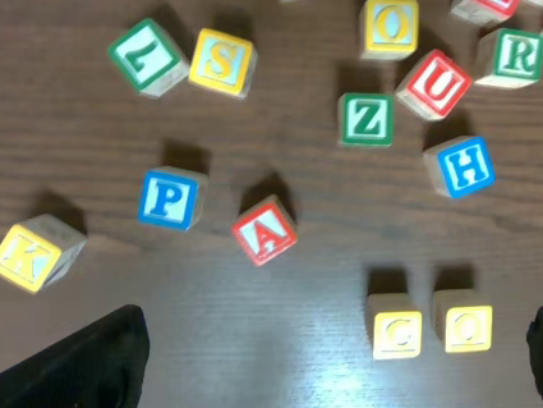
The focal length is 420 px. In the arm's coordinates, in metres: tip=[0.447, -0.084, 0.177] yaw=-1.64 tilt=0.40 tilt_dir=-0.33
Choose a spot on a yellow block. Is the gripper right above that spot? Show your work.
Yellow block: at (27, 255)
Where the gripper would land: (303, 214)
Error right in the image ≈ -0.158 m
Error up in the image ≈ -0.020 m
Image right, in the arm's axes = (cos(yaw), sin(yaw)) = (cos(-1.64), sin(-1.64)) = (-0.069, -0.998)
Image up, in the arm's axes = (-sin(yaw), cos(yaw)) = (0.998, -0.069)
Move = error right × image right + error up × image up = -0.158 × (-0.069, -0.998) + (-0.020) × (0.998, -0.069) = (-0.009, 0.159) m
Target = tip + move = (0.447, -0.084) + (-0.009, 0.159) = (0.438, 0.075) m
Distance to move = √((-0.009)² + 0.159²) = 0.159 m
Lined up (within 0.02 m)? 0.159 ≥ 0.02, so no
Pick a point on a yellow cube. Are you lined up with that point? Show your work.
Yellow cube: at (225, 56)
Where the gripper would land: (303, 214)
Error right in the image ≈ -0.046 m
Error up in the image ≈ 0.093 m
Image right, in the arm's axes = (cos(yaw), sin(yaw)) = (cos(-1.64), sin(-1.64)) = (-0.069, -0.998)
Image up, in the arm's axes = (-sin(yaw), cos(yaw)) = (0.998, -0.069)
Move = error right × image right + error up × image up = -0.046 × (-0.069, -0.998) + 0.093 × (0.998, -0.069) = (0.096, 0.039) m
Target = tip + move = (0.447, -0.084) + (0.096, 0.039) = (0.543, -0.045) m
Distance to move = √(0.096² + 0.039²) = 0.104 m
Lined up (within 0.02 m)? 0.104 ≥ 0.02, so no
